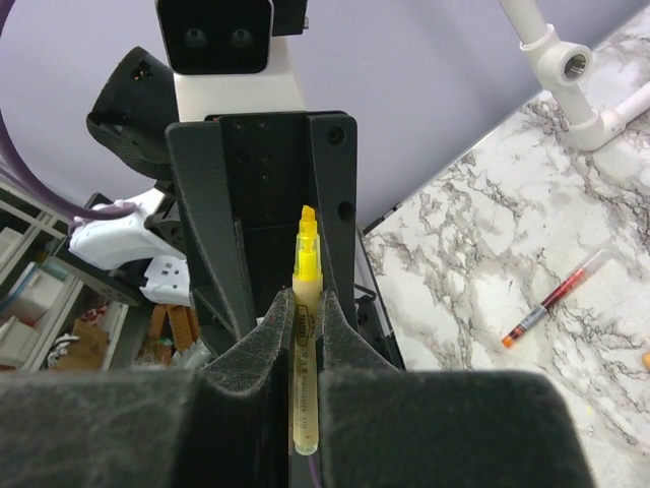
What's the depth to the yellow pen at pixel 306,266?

In camera coordinates, the yellow pen at pixel 306,266 has a depth of 0.138 m.

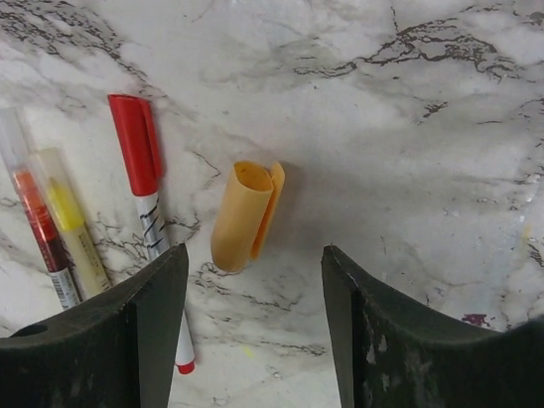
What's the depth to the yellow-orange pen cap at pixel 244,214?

In camera coordinates, the yellow-orange pen cap at pixel 244,214 has a depth of 0.142 m.

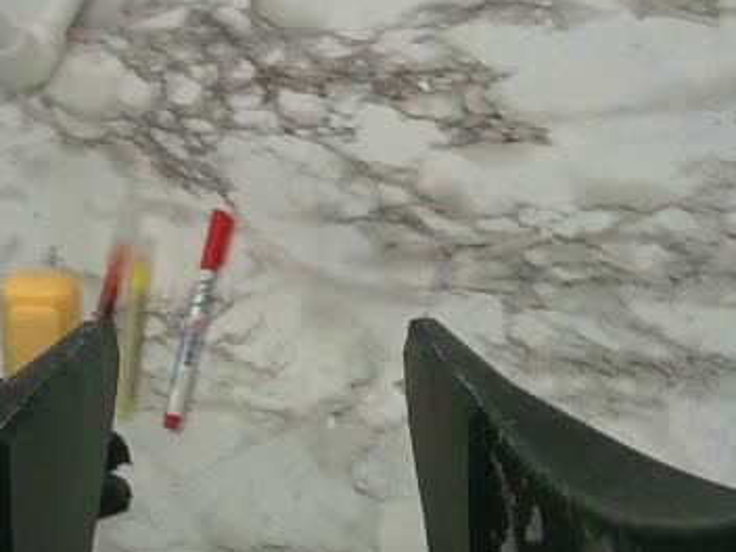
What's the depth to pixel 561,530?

In camera coordinates, pixel 561,530 has a depth of 0.067 m.

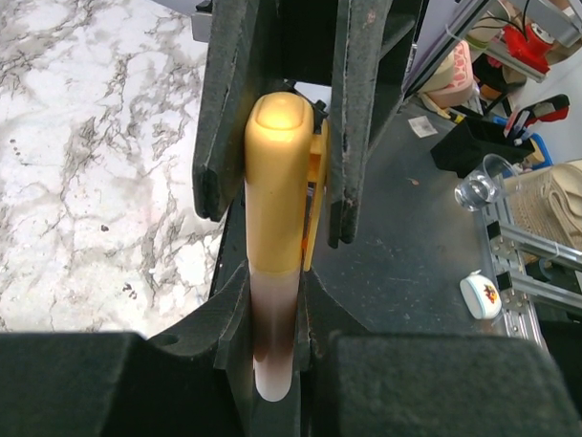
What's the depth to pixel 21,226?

In camera coordinates, pixel 21,226 has a depth of 0.417 m.

